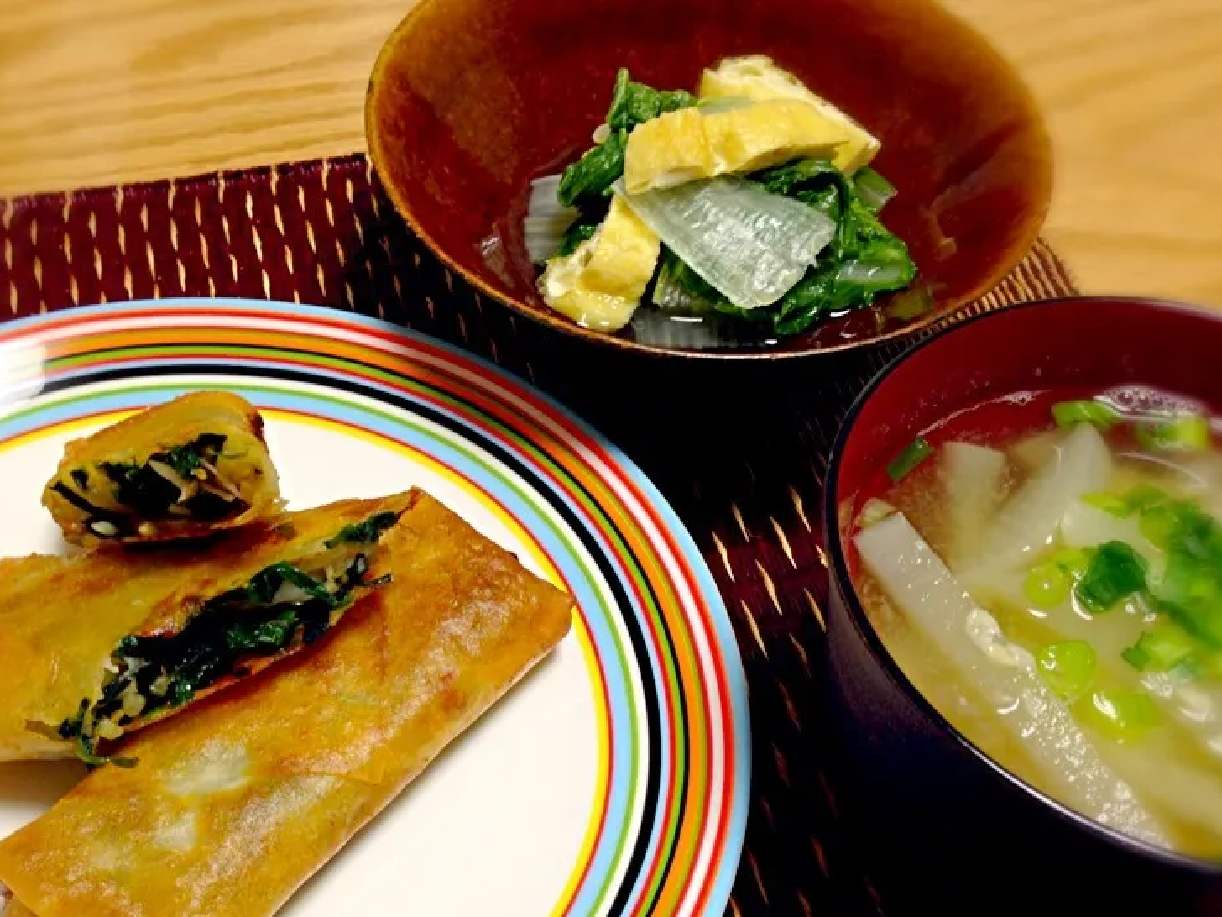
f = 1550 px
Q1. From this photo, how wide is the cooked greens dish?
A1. ~3 inches.

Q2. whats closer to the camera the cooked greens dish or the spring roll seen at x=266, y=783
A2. The spring roll.

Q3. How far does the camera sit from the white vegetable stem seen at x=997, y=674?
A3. ~10 inches.

